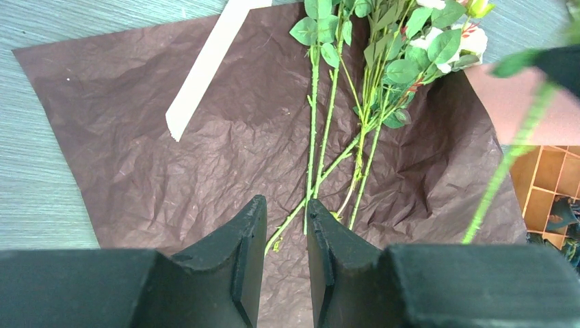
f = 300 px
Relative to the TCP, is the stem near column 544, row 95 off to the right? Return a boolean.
True

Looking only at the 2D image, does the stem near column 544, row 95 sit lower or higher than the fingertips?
The stem near column 544, row 95 is higher in the 2D image.

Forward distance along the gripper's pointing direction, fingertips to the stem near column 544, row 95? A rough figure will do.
Still 0.19 m.

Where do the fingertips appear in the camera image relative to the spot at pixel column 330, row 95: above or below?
The fingertips appear below the spot at pixel column 330, row 95 in the camera image.

